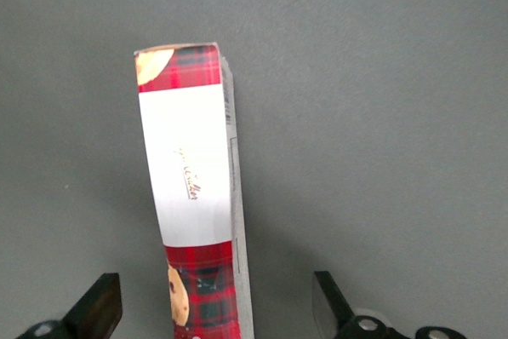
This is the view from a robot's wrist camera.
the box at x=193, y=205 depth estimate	152mm.
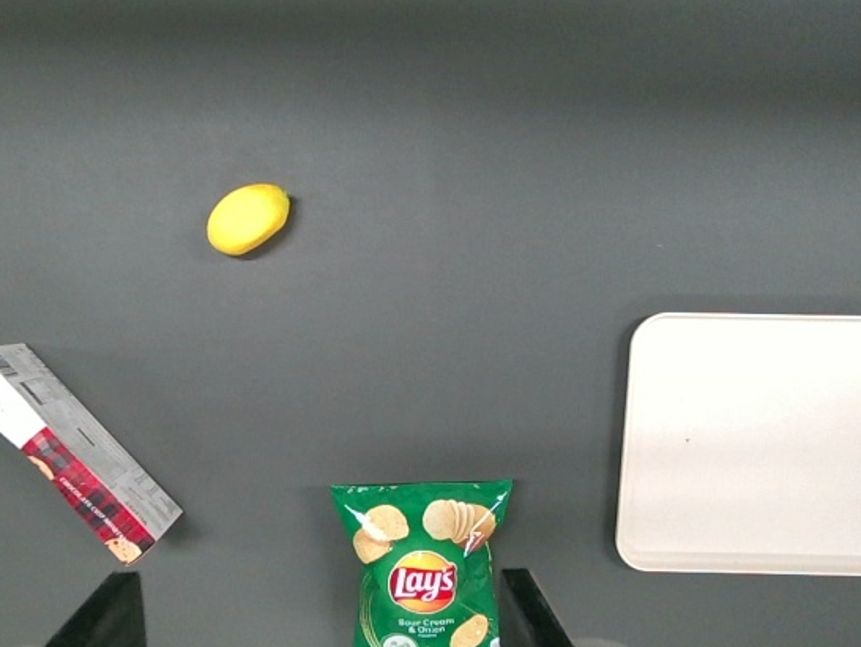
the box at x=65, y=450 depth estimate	536mm.
